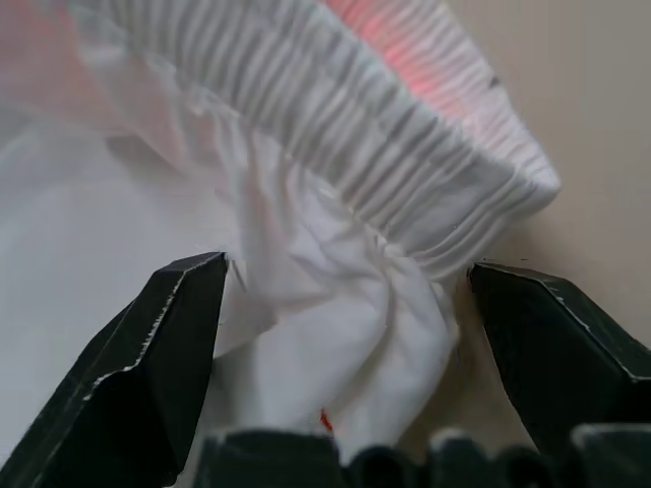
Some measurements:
the point at (504, 334) ↔ the point at (451, 106) distance (centimetres): 4.8
lens-to-point at (451, 106) distance (centimetres): 8.5
distance the point at (486, 356) to the point at (407, 119) (centimetres): 5.2
range to the point at (602, 333) (centimetres): 6.3
the point at (407, 119) observed depth (centimetres): 7.5
the point at (480, 166) / the point at (602, 333) distance (centimetres): 3.4
camera range to the point at (486, 356) (centimetres): 8.5
depth at the point at (504, 334) (centimetres): 8.0
